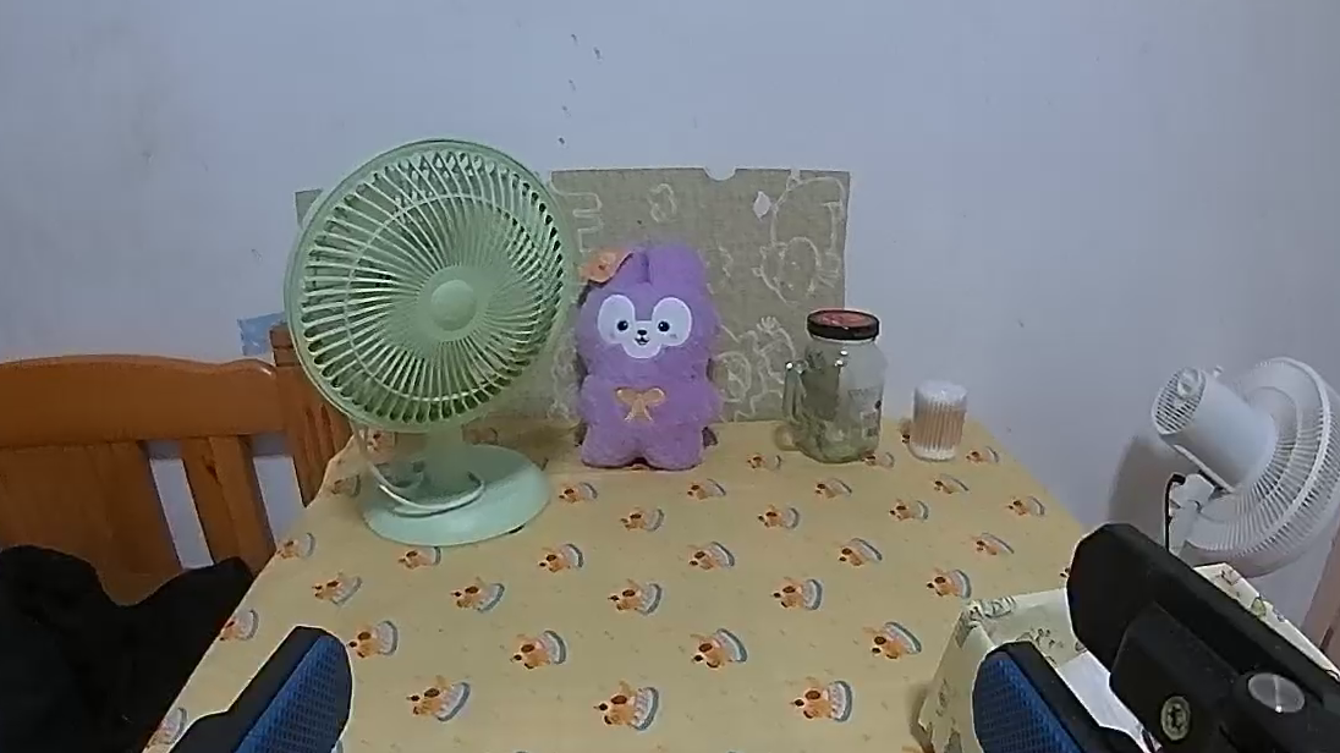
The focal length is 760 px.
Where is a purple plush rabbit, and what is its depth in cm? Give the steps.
Location: (649, 361)
Edge pixels: (643, 247), (653, 468)
Apparent span = sqrt((653 - 643)^2 + (468 - 247)^2) = 221 px
Physical span ≈ 22.2 cm
Distance from the camera = focal length * physical span / apparent span = 760 * 22.2 / 221 = 76.3 cm
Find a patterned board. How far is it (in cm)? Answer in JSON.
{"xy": [773, 251], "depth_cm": 78.3}
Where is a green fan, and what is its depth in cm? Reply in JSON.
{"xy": [434, 323], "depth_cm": 49.5}
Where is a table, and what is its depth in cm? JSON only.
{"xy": [602, 665], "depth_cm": 46.4}
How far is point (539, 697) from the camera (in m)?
0.434
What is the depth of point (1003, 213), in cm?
77.5
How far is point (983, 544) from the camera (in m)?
0.582
